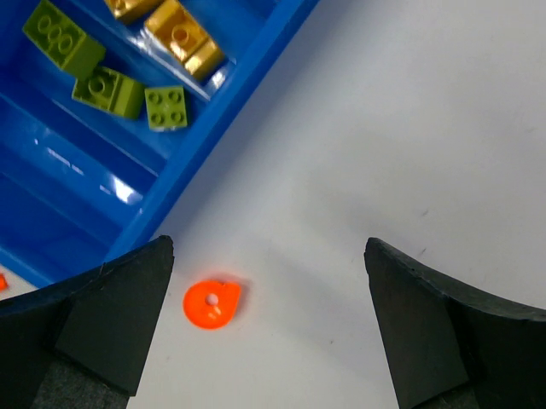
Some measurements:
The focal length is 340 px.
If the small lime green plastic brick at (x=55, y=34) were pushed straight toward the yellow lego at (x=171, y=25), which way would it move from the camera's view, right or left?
right
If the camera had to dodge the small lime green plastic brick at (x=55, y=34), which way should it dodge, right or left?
right
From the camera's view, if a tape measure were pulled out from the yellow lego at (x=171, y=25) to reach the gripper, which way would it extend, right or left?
right
